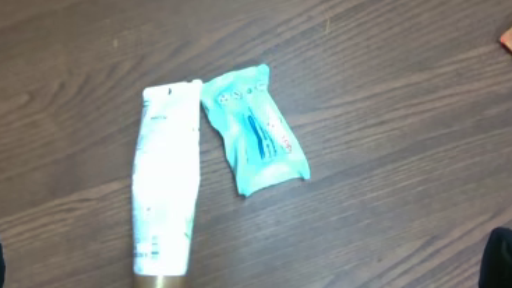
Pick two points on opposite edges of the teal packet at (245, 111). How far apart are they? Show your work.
Physical span: about 12.3 cm
Endpoints: (230, 73), (275, 183)
Span in pixels = sqrt((275 - 230)^2 + (183 - 73)^2) = 119 px
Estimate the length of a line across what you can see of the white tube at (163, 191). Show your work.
Physical span: about 6.2 cm
Endpoints: (132, 191), (196, 193)
Span in pixels = sqrt((196 - 132)^2 + (193 - 191)^2) = 64 px
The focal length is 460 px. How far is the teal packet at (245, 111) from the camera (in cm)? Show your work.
Distance from the camera = focal length * physical span / span in pixels = 460 * 12.3 / 119 = 47.5 cm
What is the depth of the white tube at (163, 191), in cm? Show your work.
Distance from the camera = focal length * physical span / span in pixels = 460 * 6.2 / 64 = 44.6 cm
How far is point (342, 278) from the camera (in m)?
0.445
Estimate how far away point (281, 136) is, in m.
0.457
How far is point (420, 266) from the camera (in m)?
0.448
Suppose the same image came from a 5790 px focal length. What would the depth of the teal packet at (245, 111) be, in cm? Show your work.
Distance from the camera = focal length * physical span / span in pixels = 5790 * 12.3 / 119 = 598.5 cm
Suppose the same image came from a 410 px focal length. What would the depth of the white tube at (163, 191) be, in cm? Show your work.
Distance from the camera = focal length * physical span / span in pixels = 410 * 6.2 / 64 = 39.7 cm
